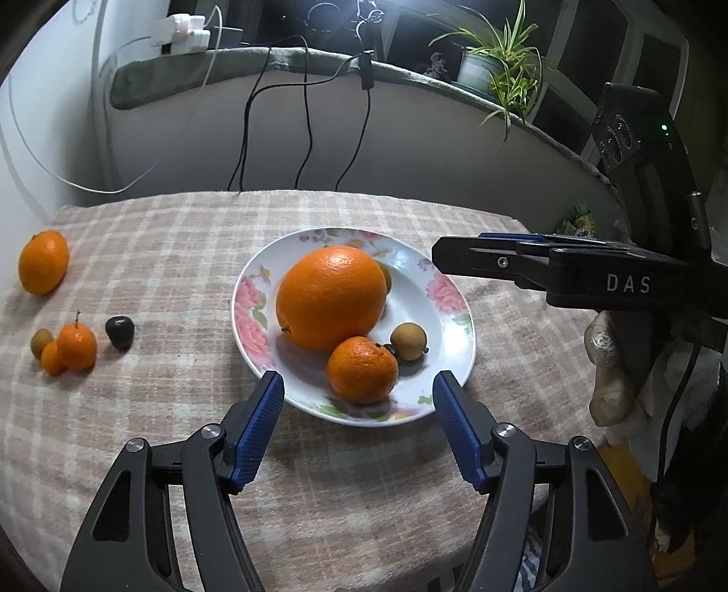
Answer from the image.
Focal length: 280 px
The picture puts the small mandarin at (361, 370) at a depth of 14.2 cm.
The floral plate at (448, 314) sits 21.9 cm from the camera.
The brown longan at (409, 342) lies at roughly 18.8 cm from the camera.
The straight-line distance between the small mandarin at (361, 370) and the checked cloth at (159, 255) is 22.8 cm.
In this image, the depth of the dark fruit at (121, 332) is roughly 15.0 cm.
